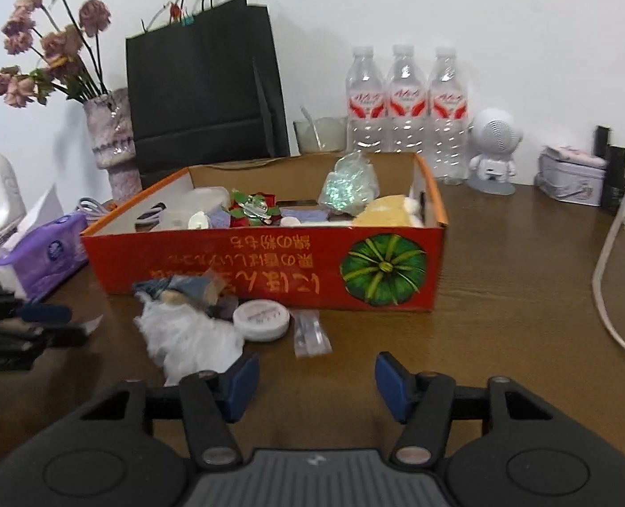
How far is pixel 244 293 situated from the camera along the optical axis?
0.257 meters

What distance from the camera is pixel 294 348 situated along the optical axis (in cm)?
21.7

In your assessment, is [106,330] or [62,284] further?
[62,284]

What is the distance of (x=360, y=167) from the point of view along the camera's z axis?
373 millimetres

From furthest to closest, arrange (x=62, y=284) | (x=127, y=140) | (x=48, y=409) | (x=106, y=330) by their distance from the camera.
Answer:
1. (x=127, y=140)
2. (x=62, y=284)
3. (x=106, y=330)
4. (x=48, y=409)

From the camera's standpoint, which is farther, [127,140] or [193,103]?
[127,140]

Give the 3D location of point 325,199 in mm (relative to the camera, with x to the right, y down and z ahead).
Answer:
(15, -62, 377)

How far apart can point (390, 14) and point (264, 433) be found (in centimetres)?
57.0

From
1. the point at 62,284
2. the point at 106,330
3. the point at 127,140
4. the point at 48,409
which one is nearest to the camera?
the point at 48,409

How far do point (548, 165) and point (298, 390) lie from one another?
0.518m

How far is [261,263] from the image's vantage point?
0.237m

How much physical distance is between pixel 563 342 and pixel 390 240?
0.152 m

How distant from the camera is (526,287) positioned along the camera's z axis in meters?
0.245

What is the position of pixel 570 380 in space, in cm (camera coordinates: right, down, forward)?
(16.7, 7.8, 15.4)

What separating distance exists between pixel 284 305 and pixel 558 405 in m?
0.209

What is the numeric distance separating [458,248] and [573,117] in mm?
397

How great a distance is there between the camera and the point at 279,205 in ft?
1.491

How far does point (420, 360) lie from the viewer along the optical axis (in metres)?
0.194

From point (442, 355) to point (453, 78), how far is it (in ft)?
1.370

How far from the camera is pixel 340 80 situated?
49.7cm

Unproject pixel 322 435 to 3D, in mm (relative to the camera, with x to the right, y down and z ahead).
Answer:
(5, 96, 156)

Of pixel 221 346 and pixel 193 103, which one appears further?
pixel 193 103

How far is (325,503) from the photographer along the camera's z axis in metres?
0.041
